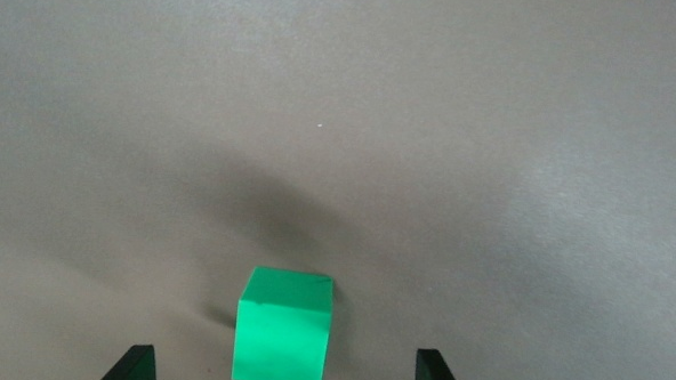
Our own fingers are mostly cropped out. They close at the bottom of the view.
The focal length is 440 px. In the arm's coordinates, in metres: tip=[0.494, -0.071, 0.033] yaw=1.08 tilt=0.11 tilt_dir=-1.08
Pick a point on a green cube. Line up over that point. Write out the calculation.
Green cube: at (282, 330)
Spot straight below the gripper: (286, 376)
Gap right in the picture ~ 0.001 m
Gap up in the picture ~ 0.023 m
Picture right, in the arm's axes = (cos(yaw), sin(yaw)) = (cos(1.08), sin(1.08)) = (0.471, 0.882)
Picture up, in the arm's axes = (-sin(yaw), cos(yaw)) = (-0.882, 0.471)
Move = gap right * picture right + gap up * picture up = 0.001 * (0.471, 0.882) + 0.023 * (-0.882, 0.471) = (-0.020, 0.012) m
New position = tip + move = (0.494, -0.071) + (-0.020, 0.012) = (0.474, -0.059) m
Distance to move = sqrt((-0.020)**2 + 0.012**2) = 0.023 m
Lined up before the move (within 0.02 m)? 0.023 >= 0.02, so no
